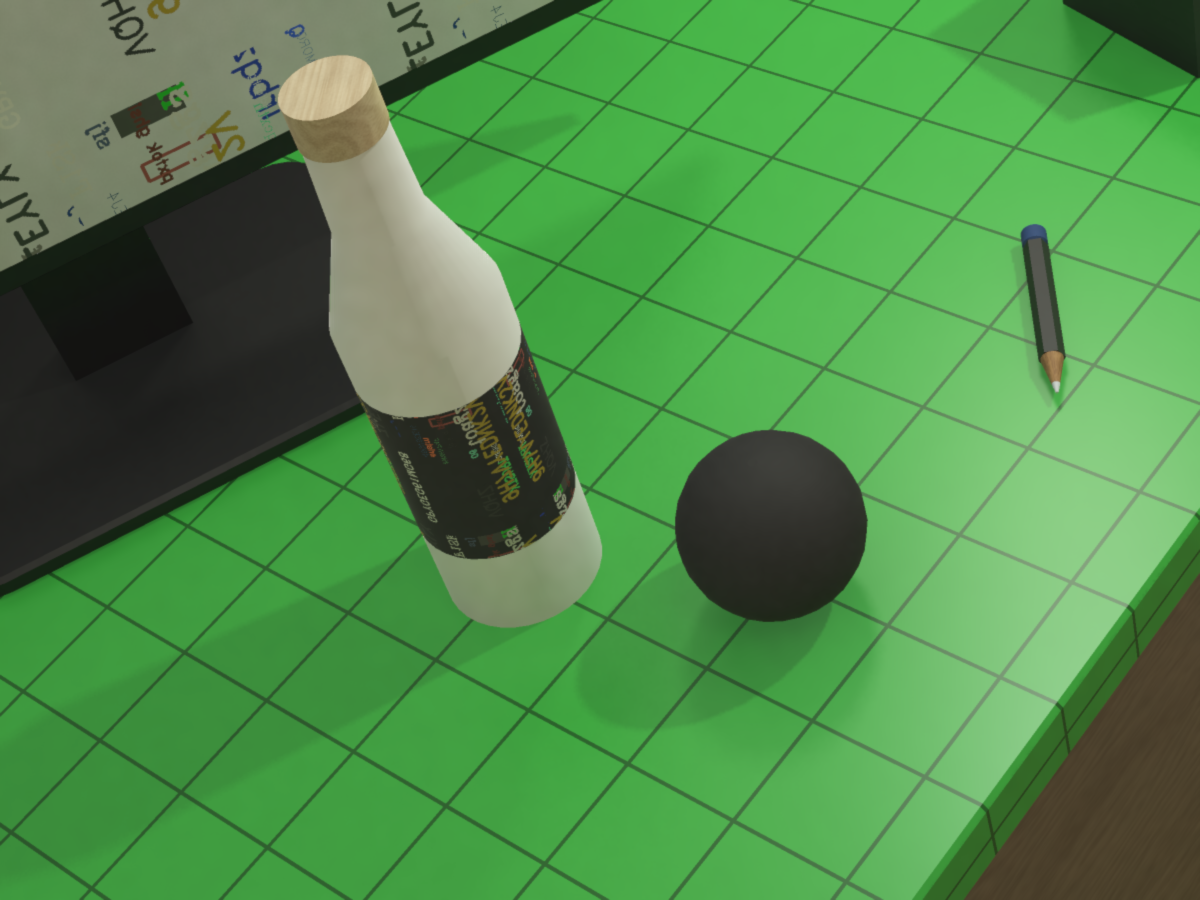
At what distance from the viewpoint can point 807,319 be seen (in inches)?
36.22

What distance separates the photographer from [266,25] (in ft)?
2.98

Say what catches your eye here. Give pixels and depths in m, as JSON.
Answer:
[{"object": "bottle", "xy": [440, 364], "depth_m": 0.752}]

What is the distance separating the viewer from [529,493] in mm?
807

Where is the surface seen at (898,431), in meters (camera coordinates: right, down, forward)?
(0.111, -0.007, 0.869)

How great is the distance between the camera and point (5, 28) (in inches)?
33.95

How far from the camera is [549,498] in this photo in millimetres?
816

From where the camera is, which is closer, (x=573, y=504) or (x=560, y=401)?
(x=573, y=504)

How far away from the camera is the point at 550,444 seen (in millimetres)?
809

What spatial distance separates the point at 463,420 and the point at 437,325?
4.0cm

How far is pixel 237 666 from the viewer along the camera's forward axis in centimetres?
87.0

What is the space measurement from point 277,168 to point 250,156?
10.9 cm

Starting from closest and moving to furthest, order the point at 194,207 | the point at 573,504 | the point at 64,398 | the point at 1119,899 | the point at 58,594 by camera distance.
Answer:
the point at 573,504
the point at 58,594
the point at 64,398
the point at 194,207
the point at 1119,899

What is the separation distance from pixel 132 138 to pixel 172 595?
0.18 m

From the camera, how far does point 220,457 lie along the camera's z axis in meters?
0.93

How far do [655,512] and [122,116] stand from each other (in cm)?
25.9

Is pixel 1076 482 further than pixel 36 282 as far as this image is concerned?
No

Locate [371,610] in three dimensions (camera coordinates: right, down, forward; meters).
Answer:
(-0.086, 0.060, 0.873)
